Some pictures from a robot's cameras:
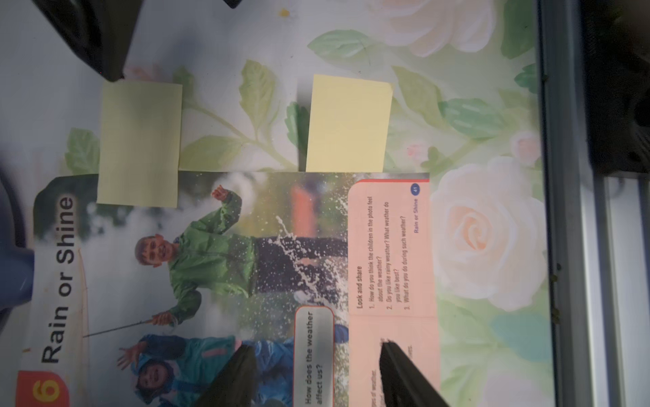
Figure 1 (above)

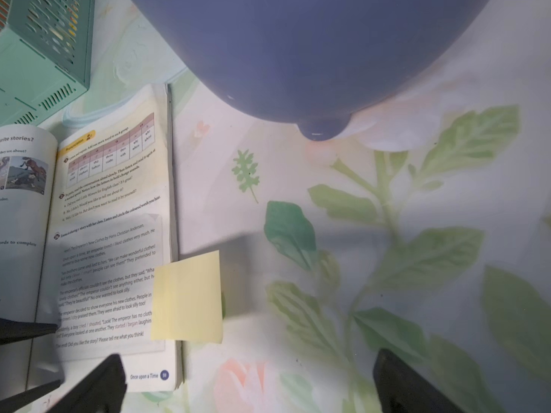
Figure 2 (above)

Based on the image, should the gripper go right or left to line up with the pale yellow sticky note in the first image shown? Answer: Left
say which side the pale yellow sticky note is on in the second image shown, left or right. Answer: Left
